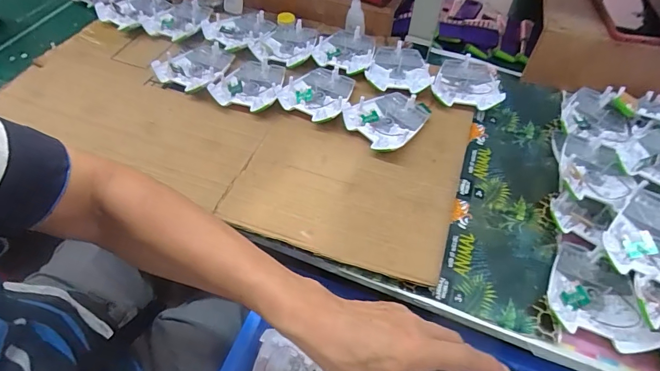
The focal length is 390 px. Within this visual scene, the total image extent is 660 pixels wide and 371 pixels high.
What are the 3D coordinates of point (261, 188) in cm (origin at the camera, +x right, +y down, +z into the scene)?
(-8.5, 0.4, 48.7)

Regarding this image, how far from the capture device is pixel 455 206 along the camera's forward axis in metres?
0.480

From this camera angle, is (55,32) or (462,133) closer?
(462,133)

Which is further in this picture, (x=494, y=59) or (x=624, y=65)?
(x=494, y=59)

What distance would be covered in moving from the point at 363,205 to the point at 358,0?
13.83 inches

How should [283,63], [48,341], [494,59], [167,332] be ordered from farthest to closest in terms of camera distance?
[494,59] → [283,63] → [167,332] → [48,341]

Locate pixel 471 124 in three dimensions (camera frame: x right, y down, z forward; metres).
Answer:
(0.202, -0.087, 0.560)

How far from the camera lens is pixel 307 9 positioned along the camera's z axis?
2.262 feet

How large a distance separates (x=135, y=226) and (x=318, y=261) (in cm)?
19.6

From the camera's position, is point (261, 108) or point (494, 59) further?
point (494, 59)

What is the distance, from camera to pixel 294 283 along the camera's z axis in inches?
13.17

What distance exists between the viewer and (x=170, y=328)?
1.732 ft

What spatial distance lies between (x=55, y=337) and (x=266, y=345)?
8.51 inches

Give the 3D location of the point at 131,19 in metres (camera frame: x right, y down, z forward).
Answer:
(-0.341, -0.285, 0.672)

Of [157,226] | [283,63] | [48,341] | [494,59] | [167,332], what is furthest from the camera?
[494,59]

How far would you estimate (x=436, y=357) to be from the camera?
30.4cm

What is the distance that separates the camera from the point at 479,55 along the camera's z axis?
0.670 meters

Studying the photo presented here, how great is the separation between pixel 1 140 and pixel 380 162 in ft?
1.253

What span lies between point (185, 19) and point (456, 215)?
553 millimetres

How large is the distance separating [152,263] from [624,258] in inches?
18.02

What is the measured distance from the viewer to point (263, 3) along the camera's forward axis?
27.79 inches

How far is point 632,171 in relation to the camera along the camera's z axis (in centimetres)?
46.0

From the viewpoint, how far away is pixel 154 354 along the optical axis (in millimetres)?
496
